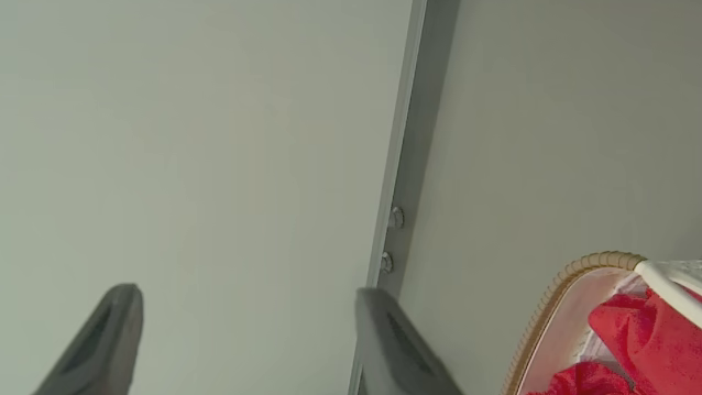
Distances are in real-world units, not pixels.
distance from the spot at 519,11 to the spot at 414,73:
7 inches
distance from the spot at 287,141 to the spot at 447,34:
11 inches
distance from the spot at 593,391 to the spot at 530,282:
9 inches
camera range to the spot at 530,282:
28 inches
